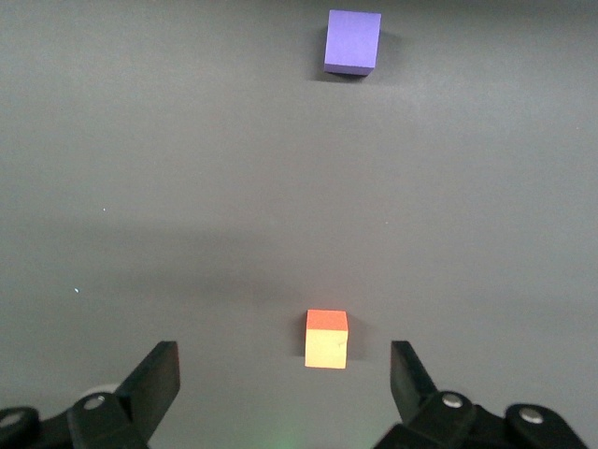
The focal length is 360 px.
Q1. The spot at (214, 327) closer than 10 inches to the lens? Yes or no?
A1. no

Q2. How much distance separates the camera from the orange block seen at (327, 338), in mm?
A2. 517 millimetres

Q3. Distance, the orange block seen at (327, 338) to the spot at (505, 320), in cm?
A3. 28.3 centimetres

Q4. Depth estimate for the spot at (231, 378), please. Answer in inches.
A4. 24.1 inches

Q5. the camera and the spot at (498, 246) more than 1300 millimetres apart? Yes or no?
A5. no

